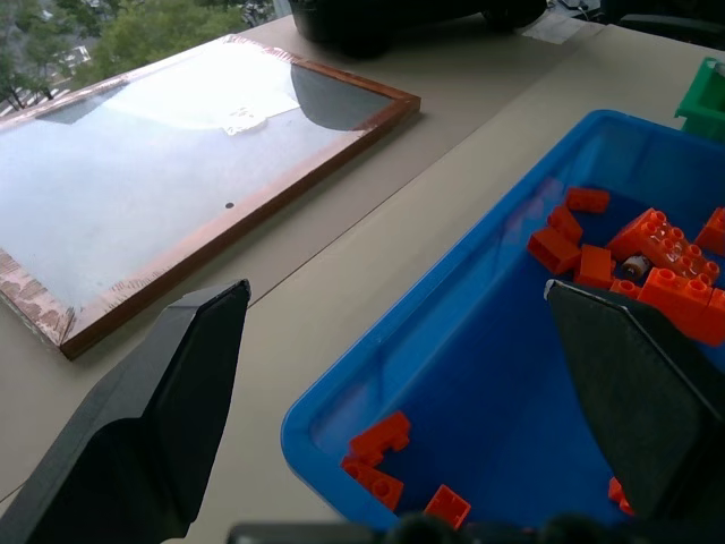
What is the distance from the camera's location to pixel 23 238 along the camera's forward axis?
293mm

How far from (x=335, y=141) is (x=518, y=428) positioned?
0.861 ft

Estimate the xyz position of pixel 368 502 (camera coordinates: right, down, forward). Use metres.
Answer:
(0.002, 0.073, 0.141)

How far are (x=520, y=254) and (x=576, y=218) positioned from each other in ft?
0.209

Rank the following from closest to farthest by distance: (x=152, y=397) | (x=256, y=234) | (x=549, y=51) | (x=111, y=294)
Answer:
(x=152, y=397) < (x=111, y=294) < (x=256, y=234) < (x=549, y=51)

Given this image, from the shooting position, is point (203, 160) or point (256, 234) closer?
point (256, 234)

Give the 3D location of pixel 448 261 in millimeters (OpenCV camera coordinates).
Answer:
(40, -6, 211)

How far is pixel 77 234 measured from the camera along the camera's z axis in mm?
296

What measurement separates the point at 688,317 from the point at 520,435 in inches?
4.45

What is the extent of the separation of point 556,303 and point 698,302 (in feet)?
0.603

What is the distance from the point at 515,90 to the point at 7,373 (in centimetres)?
49.0

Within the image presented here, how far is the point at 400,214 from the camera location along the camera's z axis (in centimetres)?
32.7

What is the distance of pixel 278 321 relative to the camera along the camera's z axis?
259 mm

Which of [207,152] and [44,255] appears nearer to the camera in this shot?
[44,255]

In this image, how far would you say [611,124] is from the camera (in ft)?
1.057

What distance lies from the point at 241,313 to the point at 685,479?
0.080 m

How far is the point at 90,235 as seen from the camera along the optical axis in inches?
11.60

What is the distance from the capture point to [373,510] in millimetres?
140

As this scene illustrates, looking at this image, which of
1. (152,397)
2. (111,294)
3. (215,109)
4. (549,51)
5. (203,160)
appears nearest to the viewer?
(152,397)

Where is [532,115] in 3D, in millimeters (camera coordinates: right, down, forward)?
(167, -157, 433)

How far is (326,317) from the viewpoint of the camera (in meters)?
0.261

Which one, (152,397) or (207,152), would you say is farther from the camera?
(207,152)

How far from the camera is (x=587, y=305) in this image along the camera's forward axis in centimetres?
8.4
